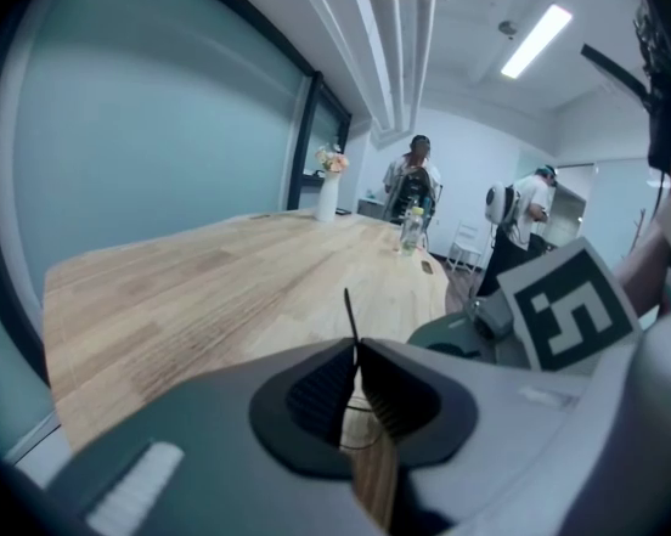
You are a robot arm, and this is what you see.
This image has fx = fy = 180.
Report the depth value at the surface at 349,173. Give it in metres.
2.031 metres
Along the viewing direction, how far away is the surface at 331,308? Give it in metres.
0.302 metres
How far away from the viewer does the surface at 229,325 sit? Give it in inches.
8.8 inches
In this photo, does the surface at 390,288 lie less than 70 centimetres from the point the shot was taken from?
Yes
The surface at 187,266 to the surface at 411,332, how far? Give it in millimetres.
423 millimetres
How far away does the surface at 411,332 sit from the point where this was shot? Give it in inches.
11.0 inches
